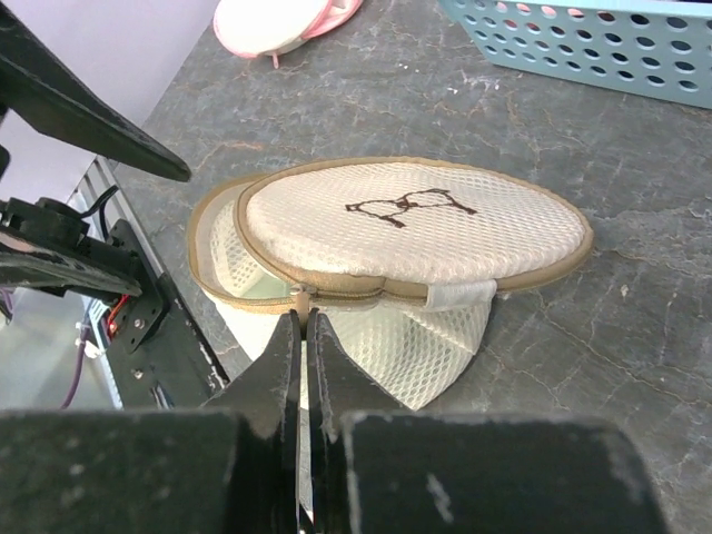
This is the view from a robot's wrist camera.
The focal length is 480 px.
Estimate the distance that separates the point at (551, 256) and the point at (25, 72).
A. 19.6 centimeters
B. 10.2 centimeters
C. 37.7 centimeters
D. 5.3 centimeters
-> A
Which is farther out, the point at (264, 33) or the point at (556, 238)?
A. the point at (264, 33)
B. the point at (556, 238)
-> A
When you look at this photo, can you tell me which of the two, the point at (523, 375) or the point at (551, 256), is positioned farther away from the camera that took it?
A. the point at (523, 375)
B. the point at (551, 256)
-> A
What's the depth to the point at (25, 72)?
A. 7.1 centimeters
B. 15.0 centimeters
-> B
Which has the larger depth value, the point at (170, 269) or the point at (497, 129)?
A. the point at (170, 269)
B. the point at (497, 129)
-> A
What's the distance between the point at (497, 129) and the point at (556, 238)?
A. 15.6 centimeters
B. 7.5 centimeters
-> A
